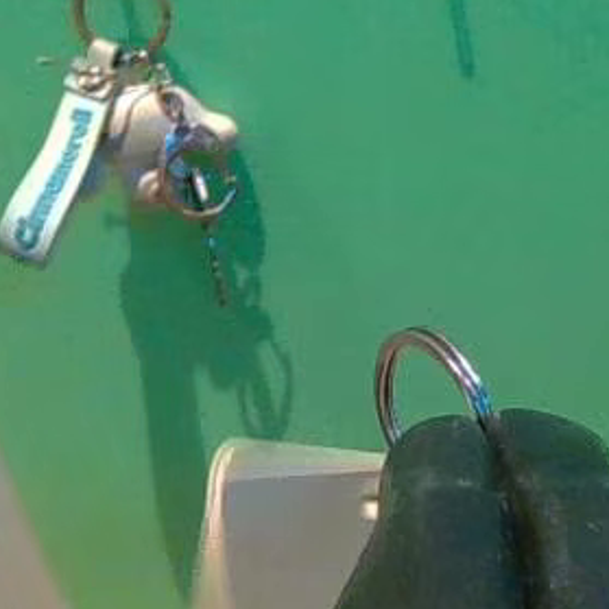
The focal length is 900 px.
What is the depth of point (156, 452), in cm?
34.9
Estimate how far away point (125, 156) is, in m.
0.259
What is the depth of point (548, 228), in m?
0.312
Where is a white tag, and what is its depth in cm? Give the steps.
Pixel: (64, 158)
Edge pixels: (15, 257), (98, 76)
Size in pixels = √((98 - 15)² + (257 - 76)²) = 199 px
Real size ≈ 5.7 cm
Distance = focal length × real size / size in pixels = 900 × 5.7 / 199 = 25.8 cm
